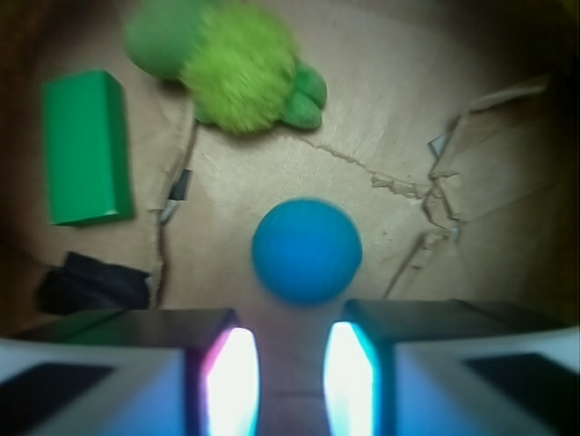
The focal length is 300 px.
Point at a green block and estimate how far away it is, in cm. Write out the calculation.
Pixel: (85, 135)
Edge pixels: (80, 74), (92, 223)
Size in pixels = sqrt((92 - 80)^2 + (223 - 74)^2) = 149 px
Actual size: about 6.1 cm
Depth = focal length * actual size / size in pixels = 300 * 6.1 / 149 = 12.3 cm
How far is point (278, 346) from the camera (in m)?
0.13
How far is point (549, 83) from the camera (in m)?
0.11
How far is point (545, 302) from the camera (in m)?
0.12
